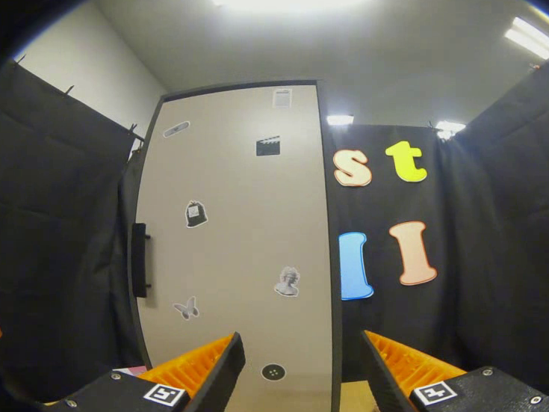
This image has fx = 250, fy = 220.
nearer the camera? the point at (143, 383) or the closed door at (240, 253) The point at (143, 383).
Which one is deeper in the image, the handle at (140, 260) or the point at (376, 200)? The point at (376, 200).
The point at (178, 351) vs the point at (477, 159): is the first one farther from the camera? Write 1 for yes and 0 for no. 0
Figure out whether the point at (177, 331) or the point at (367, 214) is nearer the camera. The point at (177, 331).
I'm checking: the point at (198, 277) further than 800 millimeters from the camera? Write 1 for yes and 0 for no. 0
